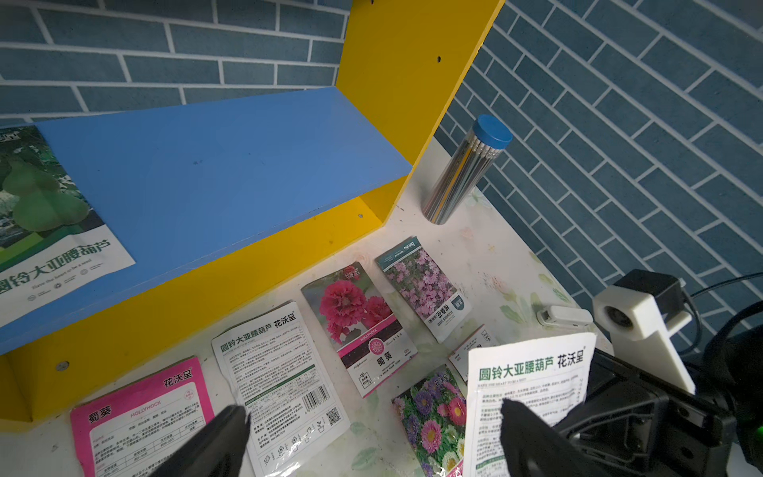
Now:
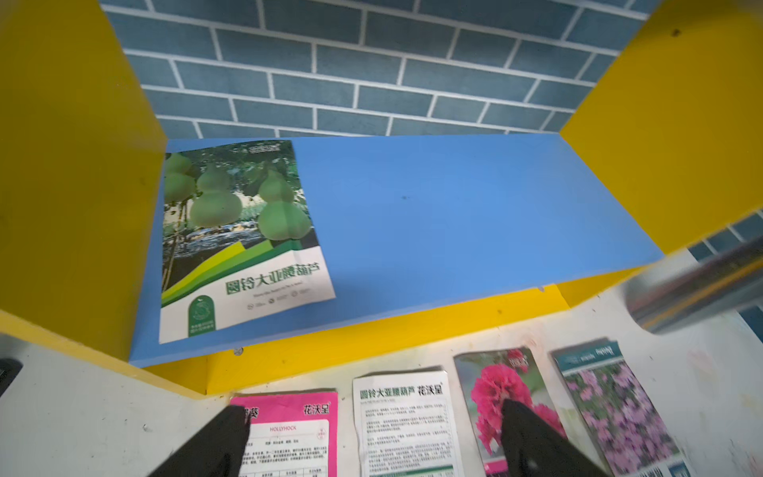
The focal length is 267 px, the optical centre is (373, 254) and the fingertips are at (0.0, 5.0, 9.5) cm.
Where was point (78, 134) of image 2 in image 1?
out of view
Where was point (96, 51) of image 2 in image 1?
out of view
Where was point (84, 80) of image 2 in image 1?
out of view
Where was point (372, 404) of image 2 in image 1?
[234, 350]
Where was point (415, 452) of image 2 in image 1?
[282, 368]
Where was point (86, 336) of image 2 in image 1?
out of view
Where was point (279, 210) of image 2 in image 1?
[41, 201]
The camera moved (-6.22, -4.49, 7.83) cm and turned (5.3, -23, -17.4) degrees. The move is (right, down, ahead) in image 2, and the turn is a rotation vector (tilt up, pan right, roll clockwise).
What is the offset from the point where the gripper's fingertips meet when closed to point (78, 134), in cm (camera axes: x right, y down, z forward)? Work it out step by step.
Match in image 1: out of view, so can't triangulate
Estimated depth ≈ 14.8 cm
Right of the camera ≈ -16.3 cm
Down from the camera ≈ -6.3 cm
Offset = (right, down, depth) - fingertips = (-16.3, -6.3, 14.8) - (0.0, 5.0, 9.5) = (-16.3, -11.3, 5.3) cm
Between the fingers? no
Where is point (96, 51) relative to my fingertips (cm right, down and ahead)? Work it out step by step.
Match in image 1: out of view, so can't triangulate
Estimated depth ≈ 17.3 cm
Right of the camera ≈ -17.8 cm
Down from the camera ≈ -12.4 cm
Offset = (right, down, depth) - fingertips = (-17.8, -12.4, 17.3) - (0.0, 5.0, 9.5) = (-17.8, -17.4, 7.8) cm
Between the fingers? no
